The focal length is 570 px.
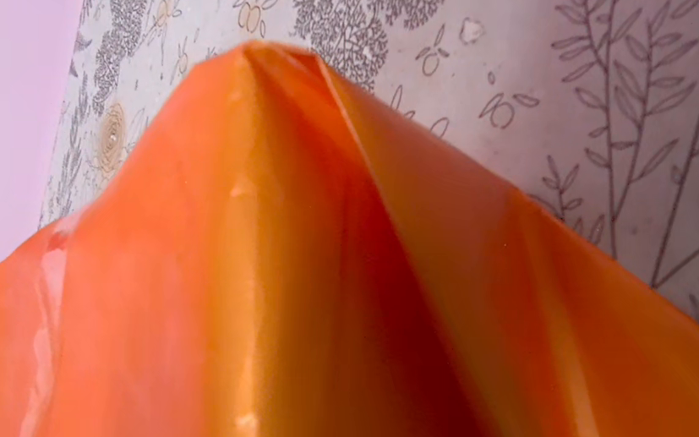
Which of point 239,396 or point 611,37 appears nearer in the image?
point 239,396

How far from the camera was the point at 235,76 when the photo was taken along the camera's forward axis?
83 millimetres

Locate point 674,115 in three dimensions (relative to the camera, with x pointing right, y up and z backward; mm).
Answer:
(58, 17, -100)

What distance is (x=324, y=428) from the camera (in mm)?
73

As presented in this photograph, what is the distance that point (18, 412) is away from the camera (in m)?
0.136

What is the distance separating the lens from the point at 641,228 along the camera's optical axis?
0.102 metres

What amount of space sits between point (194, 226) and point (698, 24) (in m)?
0.091

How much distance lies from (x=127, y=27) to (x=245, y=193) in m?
0.296

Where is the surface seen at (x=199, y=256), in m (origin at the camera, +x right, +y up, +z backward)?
(-0.021, -0.005, -0.080)

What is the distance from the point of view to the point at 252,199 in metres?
0.076

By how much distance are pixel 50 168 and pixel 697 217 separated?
45.2 cm

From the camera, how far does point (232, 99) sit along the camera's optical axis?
8.2 centimetres

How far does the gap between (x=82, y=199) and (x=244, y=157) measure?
0.320 meters

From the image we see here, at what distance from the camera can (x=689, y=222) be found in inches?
3.77

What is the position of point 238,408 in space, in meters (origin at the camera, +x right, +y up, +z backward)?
(-0.013, -0.022, -0.069)

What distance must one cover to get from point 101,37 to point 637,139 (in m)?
0.342

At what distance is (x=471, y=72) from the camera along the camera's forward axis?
138 mm

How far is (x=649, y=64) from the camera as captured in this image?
10.5 centimetres
